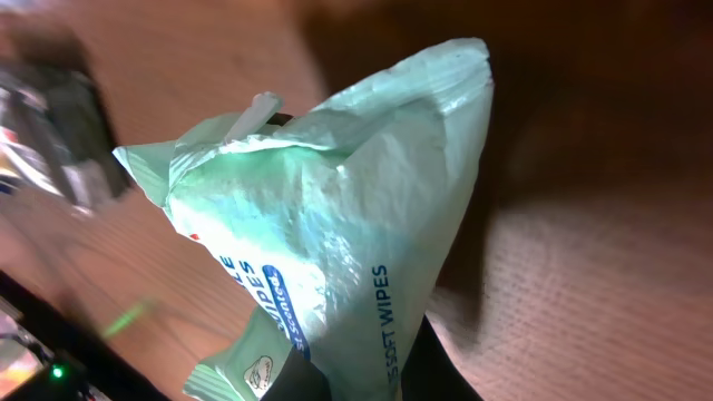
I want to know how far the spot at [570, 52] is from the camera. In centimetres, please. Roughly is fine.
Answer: 7 centimetres
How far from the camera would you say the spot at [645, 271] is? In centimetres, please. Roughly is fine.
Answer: 8 centimetres
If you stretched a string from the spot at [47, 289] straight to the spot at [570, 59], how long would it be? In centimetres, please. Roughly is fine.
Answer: 51 centimetres
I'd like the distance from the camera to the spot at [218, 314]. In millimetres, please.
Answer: 210 millimetres
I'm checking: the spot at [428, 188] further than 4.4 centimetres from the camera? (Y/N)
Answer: Y
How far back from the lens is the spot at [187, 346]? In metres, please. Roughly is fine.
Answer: 0.26 metres
